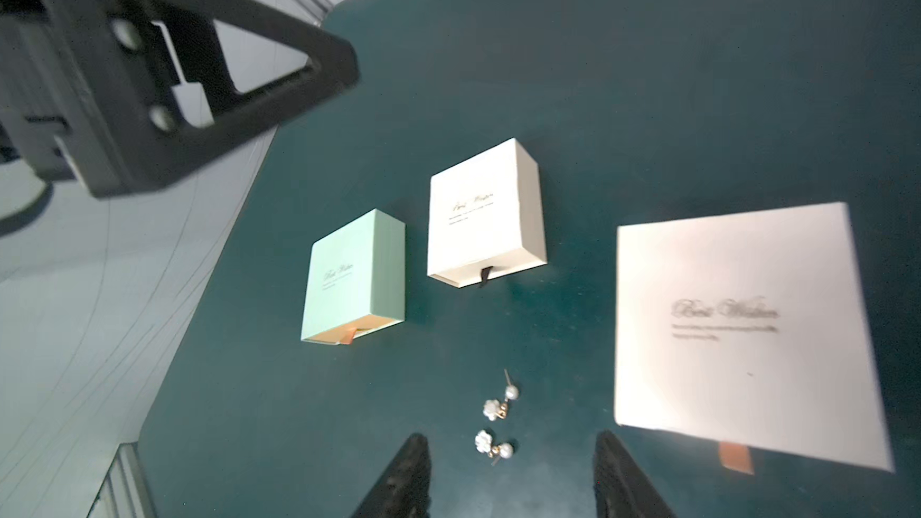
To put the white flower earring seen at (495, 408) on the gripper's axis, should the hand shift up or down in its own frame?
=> down
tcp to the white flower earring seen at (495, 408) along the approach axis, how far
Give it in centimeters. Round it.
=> 11
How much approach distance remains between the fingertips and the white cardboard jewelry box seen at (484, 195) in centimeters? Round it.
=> 18
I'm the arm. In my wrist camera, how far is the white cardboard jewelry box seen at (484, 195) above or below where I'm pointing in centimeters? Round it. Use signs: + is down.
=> -1
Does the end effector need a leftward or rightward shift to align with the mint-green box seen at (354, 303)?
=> left
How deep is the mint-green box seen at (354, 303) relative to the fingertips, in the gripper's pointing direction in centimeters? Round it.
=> 18
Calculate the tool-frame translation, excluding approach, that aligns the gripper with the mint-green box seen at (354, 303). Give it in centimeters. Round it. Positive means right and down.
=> -12, 8
